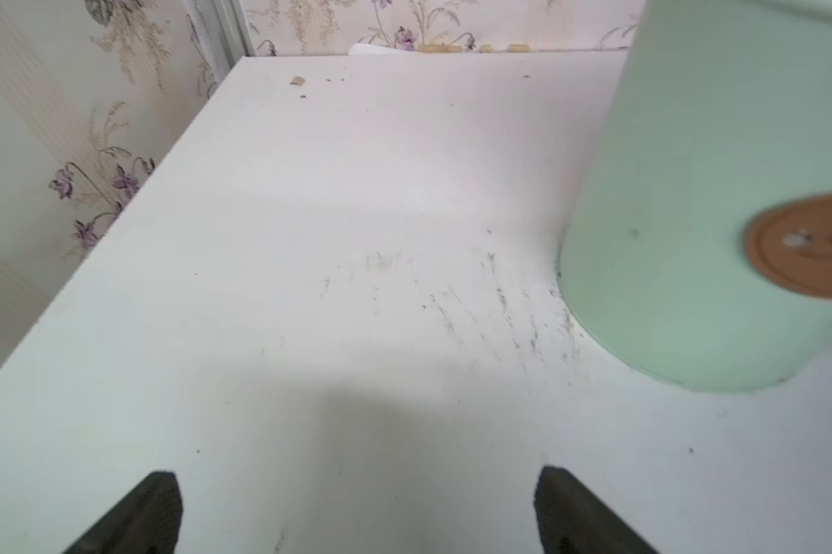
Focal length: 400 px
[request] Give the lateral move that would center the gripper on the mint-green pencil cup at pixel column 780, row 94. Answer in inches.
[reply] Right: 3.8 in
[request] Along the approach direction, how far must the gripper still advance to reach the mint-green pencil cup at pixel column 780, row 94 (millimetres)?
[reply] 37 mm
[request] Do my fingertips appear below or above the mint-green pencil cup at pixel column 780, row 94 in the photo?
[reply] Below
